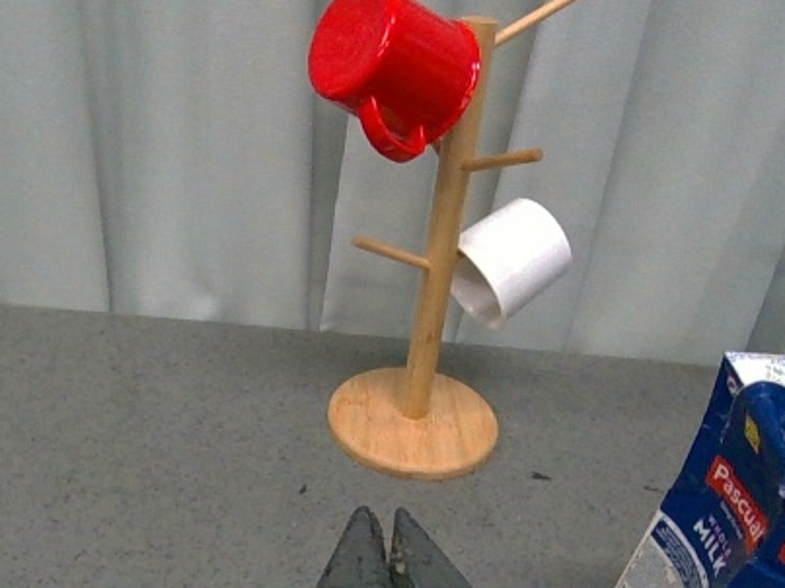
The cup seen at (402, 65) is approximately 9.3cm in width.
